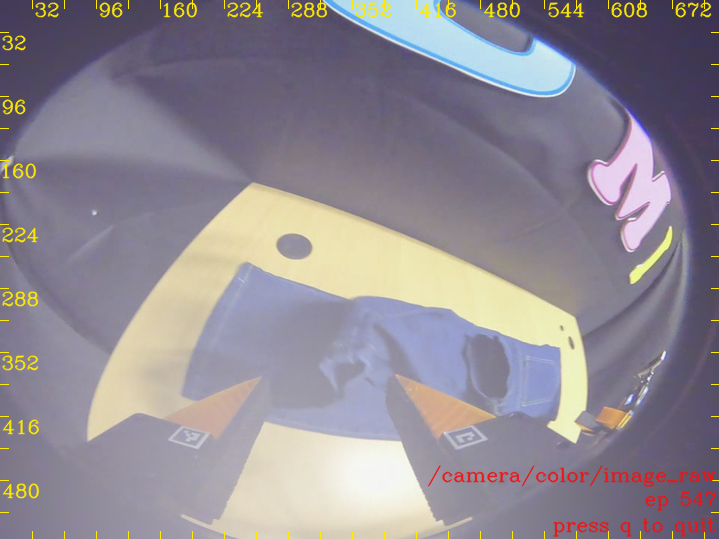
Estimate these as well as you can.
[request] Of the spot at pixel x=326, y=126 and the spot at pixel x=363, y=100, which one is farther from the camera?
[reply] spot at pixel x=326, y=126
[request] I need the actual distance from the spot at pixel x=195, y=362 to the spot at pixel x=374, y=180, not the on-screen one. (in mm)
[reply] 367
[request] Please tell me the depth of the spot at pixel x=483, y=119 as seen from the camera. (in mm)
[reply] 199
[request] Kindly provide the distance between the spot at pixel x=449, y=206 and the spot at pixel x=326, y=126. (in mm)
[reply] 223
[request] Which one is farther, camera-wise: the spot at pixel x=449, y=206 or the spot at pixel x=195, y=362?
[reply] spot at pixel x=449, y=206
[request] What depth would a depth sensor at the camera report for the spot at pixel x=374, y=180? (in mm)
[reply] 332
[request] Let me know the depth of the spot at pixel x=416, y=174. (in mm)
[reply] 306
